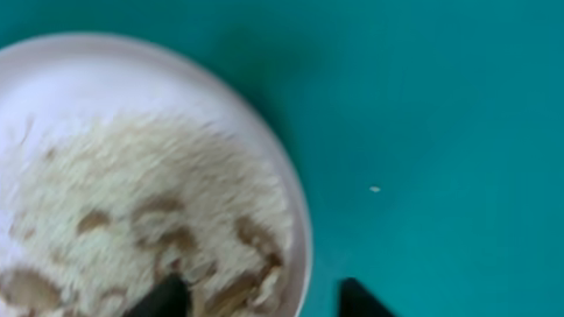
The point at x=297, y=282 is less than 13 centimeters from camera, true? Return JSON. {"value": false}
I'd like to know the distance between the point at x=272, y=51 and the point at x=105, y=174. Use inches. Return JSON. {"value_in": 3.7}
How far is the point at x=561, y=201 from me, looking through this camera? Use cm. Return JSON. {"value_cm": 18.3}
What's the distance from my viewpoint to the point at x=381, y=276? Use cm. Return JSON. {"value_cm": 19.1}
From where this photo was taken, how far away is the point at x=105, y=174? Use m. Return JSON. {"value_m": 0.169}
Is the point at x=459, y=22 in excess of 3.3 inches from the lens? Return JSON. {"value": true}
